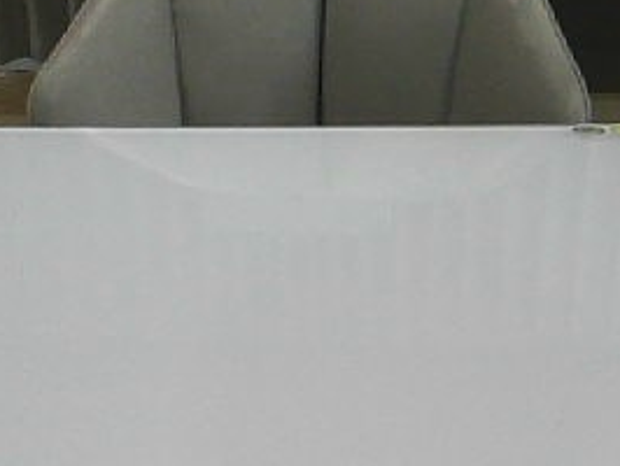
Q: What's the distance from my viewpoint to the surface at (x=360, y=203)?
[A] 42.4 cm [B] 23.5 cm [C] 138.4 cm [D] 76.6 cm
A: [D] 76.6 cm
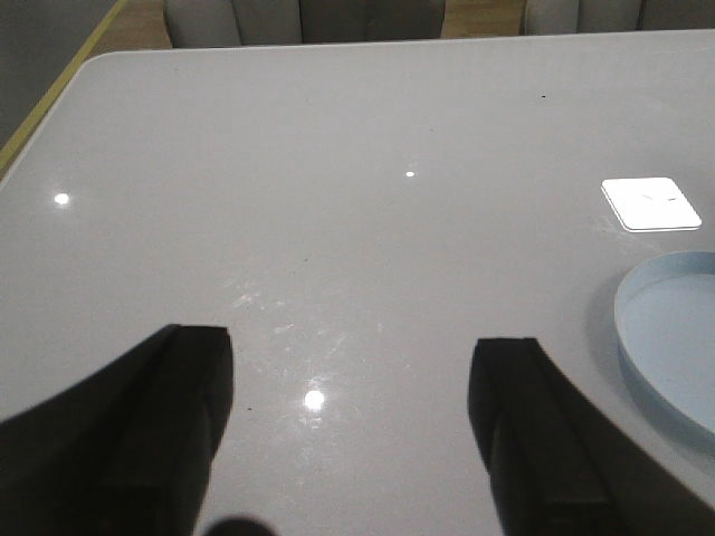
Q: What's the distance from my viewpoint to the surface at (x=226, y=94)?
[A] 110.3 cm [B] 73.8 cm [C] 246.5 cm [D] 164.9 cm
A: [B] 73.8 cm
